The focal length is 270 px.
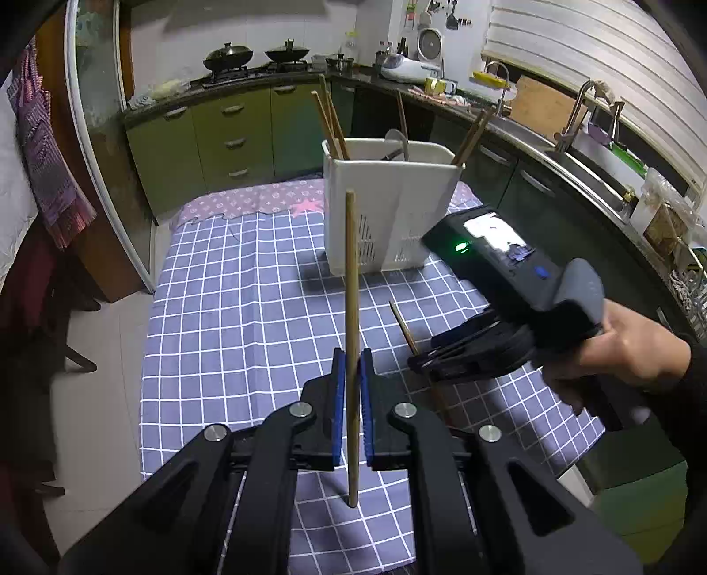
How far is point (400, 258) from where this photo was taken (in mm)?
341

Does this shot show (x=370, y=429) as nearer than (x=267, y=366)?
Yes

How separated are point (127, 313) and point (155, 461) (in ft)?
4.219

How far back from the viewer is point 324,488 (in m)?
0.192

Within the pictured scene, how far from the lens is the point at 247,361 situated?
26.3 cm

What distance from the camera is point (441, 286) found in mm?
347

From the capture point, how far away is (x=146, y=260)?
1.146m

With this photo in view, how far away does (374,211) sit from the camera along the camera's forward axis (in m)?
0.271

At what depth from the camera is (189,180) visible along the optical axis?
4.510 feet

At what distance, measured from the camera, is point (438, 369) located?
0.176 metres

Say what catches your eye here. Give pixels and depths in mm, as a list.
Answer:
- white utensil holder (389,212): 276 mm
- chopstick (351,310): 129 mm

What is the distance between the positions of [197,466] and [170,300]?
0.315 metres

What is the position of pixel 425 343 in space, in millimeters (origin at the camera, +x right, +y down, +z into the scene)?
(84, 60, 294)

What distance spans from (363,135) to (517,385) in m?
1.462

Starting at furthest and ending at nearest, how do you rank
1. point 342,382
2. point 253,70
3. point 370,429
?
point 253,70
point 342,382
point 370,429

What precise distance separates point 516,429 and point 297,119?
1.813 meters

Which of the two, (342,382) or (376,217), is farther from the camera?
(376,217)

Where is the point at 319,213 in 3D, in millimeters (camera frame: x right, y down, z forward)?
(-51, -125, 426)
